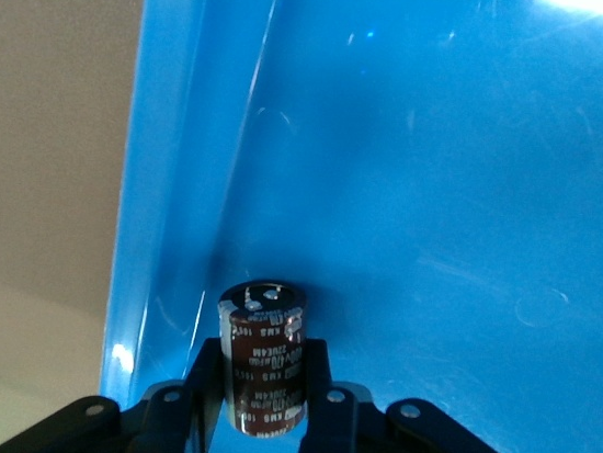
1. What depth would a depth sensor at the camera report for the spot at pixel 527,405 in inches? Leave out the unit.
6.5
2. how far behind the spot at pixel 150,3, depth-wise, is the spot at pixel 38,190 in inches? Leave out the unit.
2.6
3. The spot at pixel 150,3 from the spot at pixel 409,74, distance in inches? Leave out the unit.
2.7
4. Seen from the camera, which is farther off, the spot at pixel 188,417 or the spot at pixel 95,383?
spot at pixel 95,383
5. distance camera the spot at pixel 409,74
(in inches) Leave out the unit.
4.6
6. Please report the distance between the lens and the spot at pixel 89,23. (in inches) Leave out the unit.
5.0
